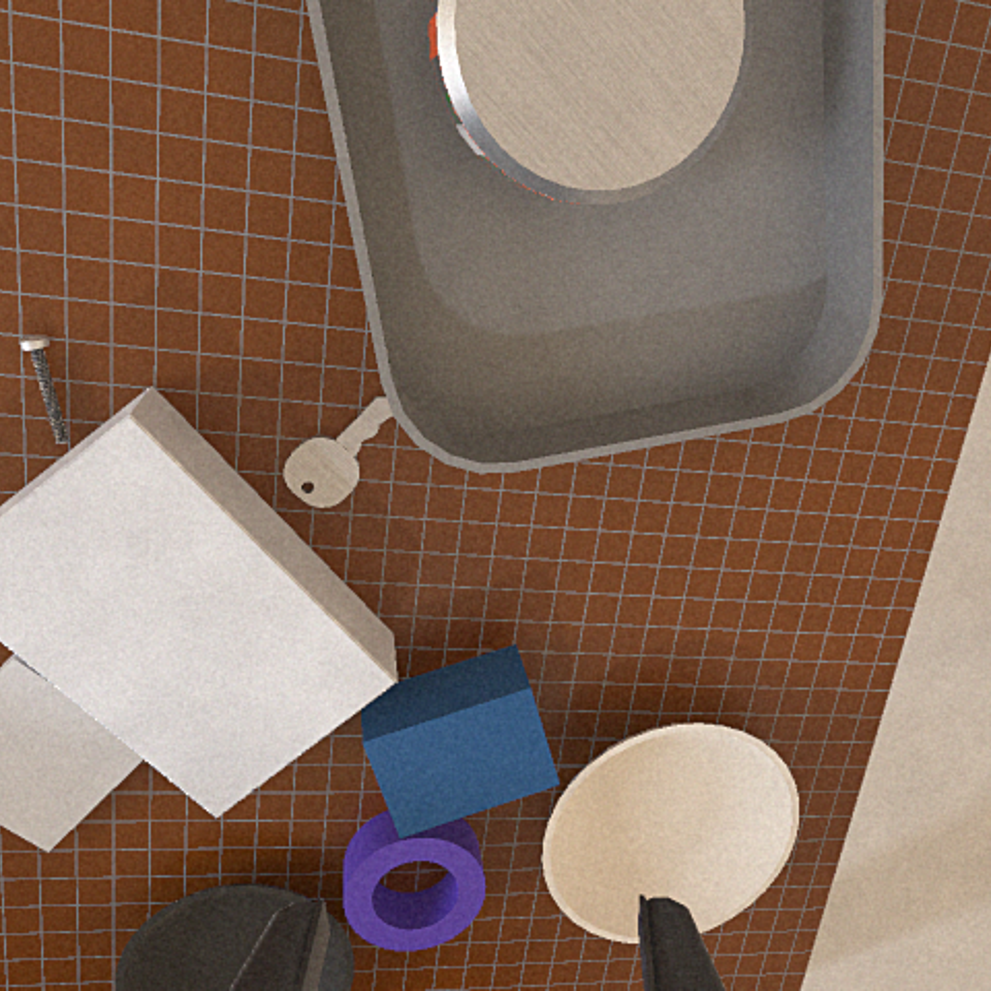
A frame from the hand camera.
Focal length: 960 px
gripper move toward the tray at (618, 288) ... 3.2 cm right, 2.6 cm up and 21.4 cm forward.
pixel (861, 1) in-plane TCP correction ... 9.7 cm right and 10.8 cm up.
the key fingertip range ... 20.0 cm.
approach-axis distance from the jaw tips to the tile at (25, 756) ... 15.3 cm.
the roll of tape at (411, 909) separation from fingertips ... 26.5 cm.
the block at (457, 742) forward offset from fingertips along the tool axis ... 15.8 cm.
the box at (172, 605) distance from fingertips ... 18.6 cm.
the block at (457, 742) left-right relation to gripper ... Left.
